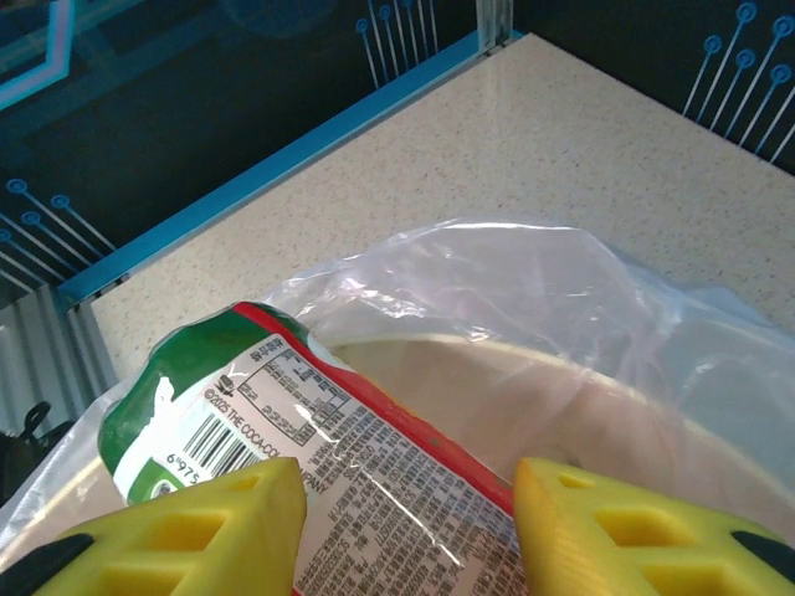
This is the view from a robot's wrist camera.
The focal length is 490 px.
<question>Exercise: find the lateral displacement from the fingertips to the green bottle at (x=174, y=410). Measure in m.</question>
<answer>0.05 m to the left.</answer>
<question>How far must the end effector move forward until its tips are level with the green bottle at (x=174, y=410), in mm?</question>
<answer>14 mm.</answer>
